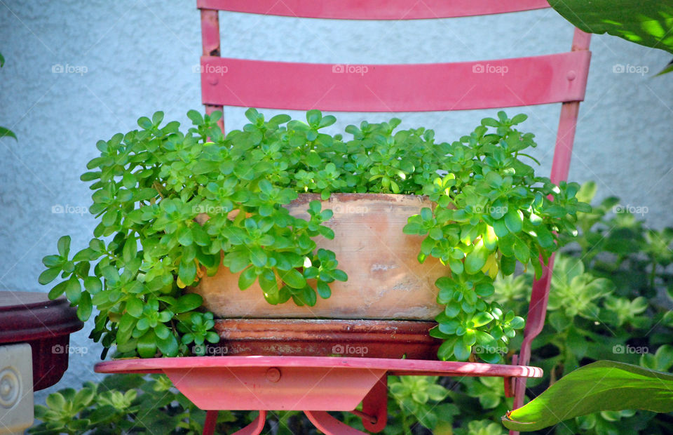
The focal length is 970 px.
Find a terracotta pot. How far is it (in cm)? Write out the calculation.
Pixel: (359, 259)
Opposite edges: (204, 301), (435, 259)
Apparent size = √((435 − 204)² + (301 − 259)²) = 235 px
Physical size ≈ 20.1 cm
Distance from the camera = focal length × physical size ÷ apparent size = 970 × 20.1 ÷ 235 = 83.0 cm
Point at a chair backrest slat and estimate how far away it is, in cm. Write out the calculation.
Pixel: (395, 84)
Opposite edges: (201, 87), (585, 81)
Apparent size = √((585 − 201)² + (87 − 81)²) = 384 px
Physical size ≈ 42.6 cm
Distance from the camera = focal length × physical size ÷ apparent size = 970 × 42.6 ÷ 384 = 107.6 cm
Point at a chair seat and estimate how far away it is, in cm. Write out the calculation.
Pixel: (294, 377)
Opposite edges: (98, 370), (540, 374)
Apparent size = √((540 − 98)² + (374 − 370)²) = 442 px
Physical size ≈ 35.0 cm
Distance from the camera = focal length × physical size ÷ apparent size = 970 × 35.0 ÷ 442 = 76.8 cm
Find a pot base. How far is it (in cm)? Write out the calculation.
Pixel: (326, 337)
Opposite edges: (208, 346), (439, 342)
Apparent size = √((439 − 208)² + (346 − 342)²) = 231 px
Physical size ≈ 19.5 cm
Distance from the camera = focal length × physical size ÷ apparent size = 970 × 19.5 ÷ 231 = 81.9 cm
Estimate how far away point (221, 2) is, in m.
1.047
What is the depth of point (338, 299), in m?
0.827
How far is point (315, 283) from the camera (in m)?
0.826
